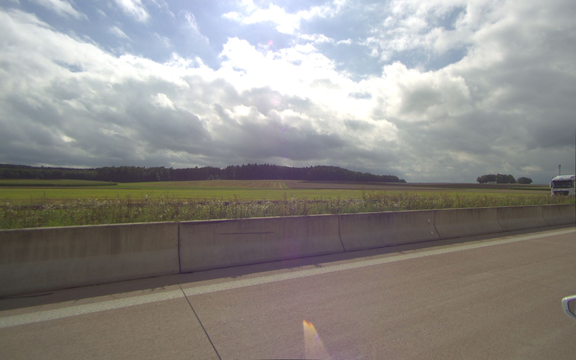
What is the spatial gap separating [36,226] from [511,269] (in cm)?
761

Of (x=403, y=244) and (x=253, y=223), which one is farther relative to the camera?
(x=403, y=244)

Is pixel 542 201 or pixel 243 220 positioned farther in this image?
pixel 542 201

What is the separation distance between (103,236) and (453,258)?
641 centimetres

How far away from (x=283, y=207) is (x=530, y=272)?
4.64 meters

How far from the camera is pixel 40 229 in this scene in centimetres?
414

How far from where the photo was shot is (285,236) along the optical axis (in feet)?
19.9

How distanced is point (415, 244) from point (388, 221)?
0.83 m

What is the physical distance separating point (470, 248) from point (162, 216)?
6.80 metres

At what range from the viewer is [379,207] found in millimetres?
7786

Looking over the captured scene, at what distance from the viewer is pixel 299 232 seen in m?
6.27

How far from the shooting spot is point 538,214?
1205 centimetres

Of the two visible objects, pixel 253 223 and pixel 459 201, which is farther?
pixel 459 201

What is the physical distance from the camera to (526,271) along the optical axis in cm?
520

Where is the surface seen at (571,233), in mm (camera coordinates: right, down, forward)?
(8835, 1561, 9271)

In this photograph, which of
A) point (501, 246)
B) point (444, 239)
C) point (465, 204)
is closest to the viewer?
point (501, 246)

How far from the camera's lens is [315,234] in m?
6.47

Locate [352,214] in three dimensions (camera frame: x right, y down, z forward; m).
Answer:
(1.48, 0.73, 7.04)

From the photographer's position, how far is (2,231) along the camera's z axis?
394 centimetres

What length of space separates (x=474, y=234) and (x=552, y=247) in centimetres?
182

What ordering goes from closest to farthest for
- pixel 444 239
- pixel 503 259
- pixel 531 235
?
pixel 503 259, pixel 444 239, pixel 531 235

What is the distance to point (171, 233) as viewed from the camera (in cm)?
499

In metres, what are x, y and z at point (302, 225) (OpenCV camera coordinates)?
(0.27, 0.89, 6.33)
